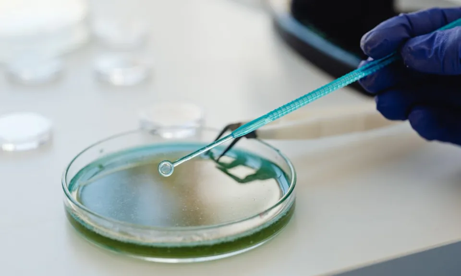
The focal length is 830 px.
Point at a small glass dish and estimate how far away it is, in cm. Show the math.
Position in the image: (179, 198)
Edges: (66, 195), (294, 198)
Size in the image = √((294 − 66)² + (198 − 195)²) = 228 px
Physical size ≈ 9.2 cm
Depth = focal length × physical size ÷ size in the image = 830 × 9.2 ÷ 228 = 33.5 cm
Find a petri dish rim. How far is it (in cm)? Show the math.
Position in the image: (176, 229)
Edges: (65, 192), (291, 192)
Size in the image = 291 − 65 = 226 px
Physical size ≈ 8.8 cm
Depth = focal length × physical size ÷ size in the image = 830 × 8.8 ÷ 226 = 32.3 cm
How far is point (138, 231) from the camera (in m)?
0.31
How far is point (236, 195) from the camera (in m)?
0.34
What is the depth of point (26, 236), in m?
0.33
